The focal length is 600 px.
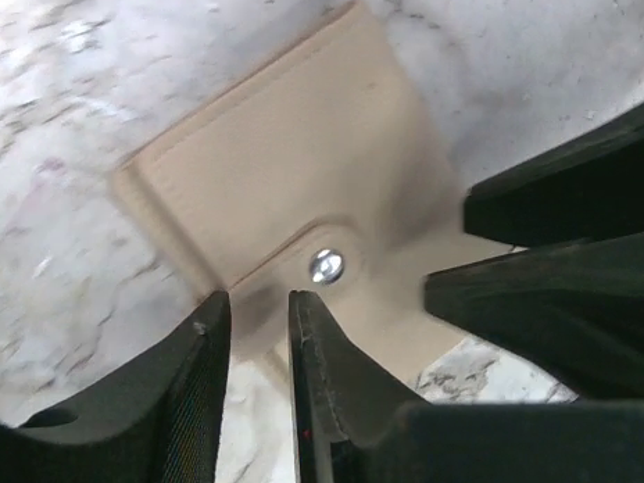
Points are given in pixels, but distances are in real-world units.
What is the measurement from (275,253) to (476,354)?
0.325 feet

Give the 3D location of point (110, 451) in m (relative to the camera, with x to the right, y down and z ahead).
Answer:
(-0.019, 0.019, 0.053)

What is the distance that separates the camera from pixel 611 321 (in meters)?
0.119

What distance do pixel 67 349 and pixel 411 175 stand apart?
0.351 ft

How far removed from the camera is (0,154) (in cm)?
14.1

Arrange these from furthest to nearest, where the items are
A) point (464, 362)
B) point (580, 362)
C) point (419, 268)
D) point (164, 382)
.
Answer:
point (464, 362), point (419, 268), point (580, 362), point (164, 382)

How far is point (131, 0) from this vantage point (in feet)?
0.463

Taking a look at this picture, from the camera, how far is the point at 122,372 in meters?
0.092

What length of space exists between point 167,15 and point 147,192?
0.044m

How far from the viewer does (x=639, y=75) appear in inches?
8.15

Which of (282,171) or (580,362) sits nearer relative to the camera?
(580,362)

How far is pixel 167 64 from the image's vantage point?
0.149 m

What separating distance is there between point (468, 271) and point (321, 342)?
1.82 inches

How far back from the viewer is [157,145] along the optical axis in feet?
0.472

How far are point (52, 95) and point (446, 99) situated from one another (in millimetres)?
111

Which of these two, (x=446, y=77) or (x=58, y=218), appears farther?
(x=446, y=77)

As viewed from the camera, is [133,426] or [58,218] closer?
[133,426]

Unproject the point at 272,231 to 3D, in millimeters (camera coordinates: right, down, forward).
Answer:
(-13, -3, 159)

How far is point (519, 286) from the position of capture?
12.5 centimetres

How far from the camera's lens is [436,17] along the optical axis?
17.2 cm

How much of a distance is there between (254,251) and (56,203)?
0.172 feet

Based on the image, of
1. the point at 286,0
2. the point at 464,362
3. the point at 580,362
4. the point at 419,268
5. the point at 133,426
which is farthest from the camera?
the point at 464,362

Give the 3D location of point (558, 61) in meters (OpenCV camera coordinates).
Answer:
(0.075, -0.057, 0.193)
